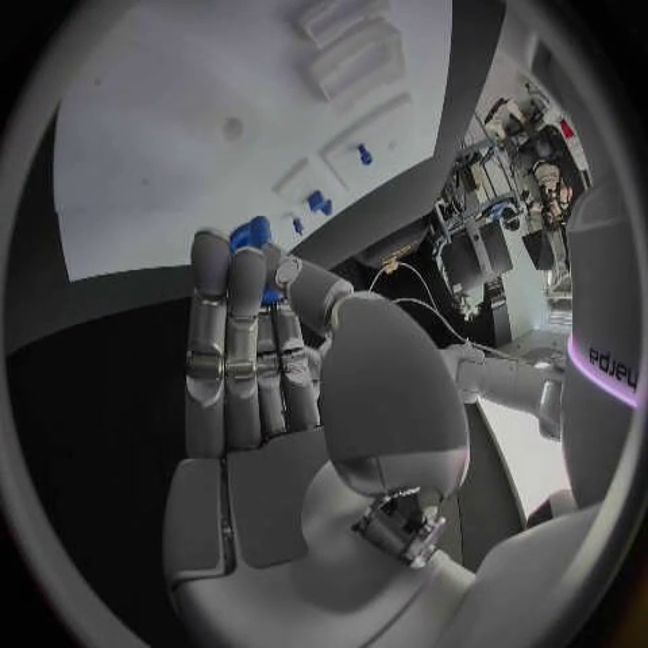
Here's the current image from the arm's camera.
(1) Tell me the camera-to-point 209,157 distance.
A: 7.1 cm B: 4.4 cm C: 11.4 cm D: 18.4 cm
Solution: C
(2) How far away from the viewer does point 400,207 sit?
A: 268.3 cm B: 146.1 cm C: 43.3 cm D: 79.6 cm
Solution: C
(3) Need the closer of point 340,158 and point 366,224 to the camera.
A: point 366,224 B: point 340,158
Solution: B
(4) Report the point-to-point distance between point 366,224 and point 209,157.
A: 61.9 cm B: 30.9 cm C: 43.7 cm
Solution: C
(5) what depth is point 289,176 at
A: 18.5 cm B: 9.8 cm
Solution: A
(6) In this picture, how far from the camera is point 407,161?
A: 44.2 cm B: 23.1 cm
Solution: B
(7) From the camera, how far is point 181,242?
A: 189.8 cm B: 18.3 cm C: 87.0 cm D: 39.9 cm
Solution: B
